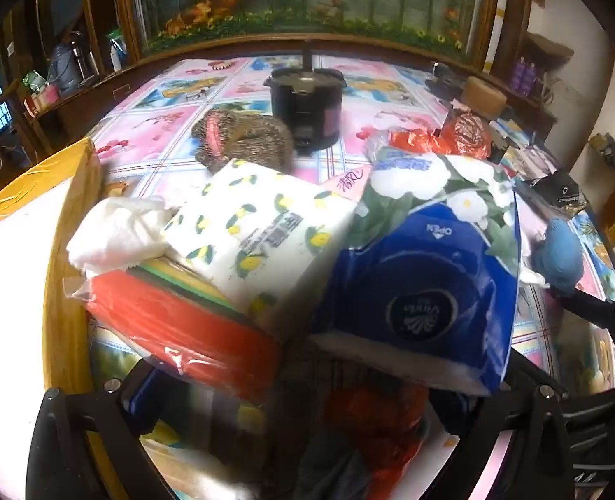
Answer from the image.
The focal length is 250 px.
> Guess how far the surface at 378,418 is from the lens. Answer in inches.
about 2.7 inches
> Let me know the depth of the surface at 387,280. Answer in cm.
about 6.3 centimetres
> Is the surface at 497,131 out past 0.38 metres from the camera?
no
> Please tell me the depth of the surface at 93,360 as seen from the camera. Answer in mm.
about 94 millimetres
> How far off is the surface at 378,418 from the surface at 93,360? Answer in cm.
about 14.7 centimetres
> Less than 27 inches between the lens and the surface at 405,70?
yes
